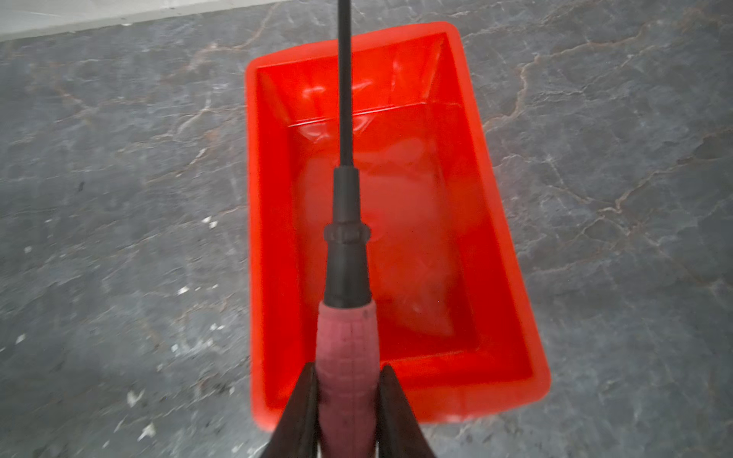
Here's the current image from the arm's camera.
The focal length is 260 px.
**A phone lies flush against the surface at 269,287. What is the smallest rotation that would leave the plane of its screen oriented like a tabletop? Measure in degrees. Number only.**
86

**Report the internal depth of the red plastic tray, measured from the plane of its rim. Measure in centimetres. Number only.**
5.8

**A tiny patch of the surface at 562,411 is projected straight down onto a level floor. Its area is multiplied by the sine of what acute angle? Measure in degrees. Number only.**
90

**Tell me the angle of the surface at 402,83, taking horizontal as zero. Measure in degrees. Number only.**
90

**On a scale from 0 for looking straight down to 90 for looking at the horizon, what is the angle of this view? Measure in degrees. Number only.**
14

